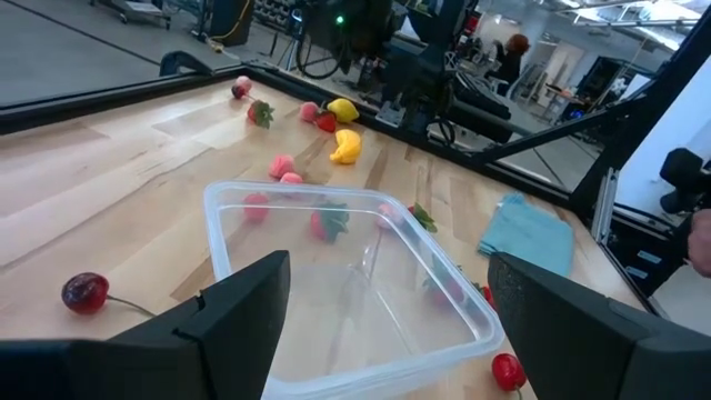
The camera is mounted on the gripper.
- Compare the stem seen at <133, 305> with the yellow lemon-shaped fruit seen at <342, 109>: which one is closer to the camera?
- The stem
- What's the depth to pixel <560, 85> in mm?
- Approx. 3638 millimetres
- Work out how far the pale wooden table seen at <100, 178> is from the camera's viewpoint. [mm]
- Approx. 343 millimetres
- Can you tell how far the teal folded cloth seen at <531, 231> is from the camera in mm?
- Approx. 523 millimetres
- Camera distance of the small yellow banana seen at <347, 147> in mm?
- Approx. 541 millimetres
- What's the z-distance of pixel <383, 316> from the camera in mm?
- Approx. 316 millimetres
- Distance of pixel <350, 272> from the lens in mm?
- Approx. 346 millimetres
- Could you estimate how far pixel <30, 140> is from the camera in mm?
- Approx. 354 millimetres
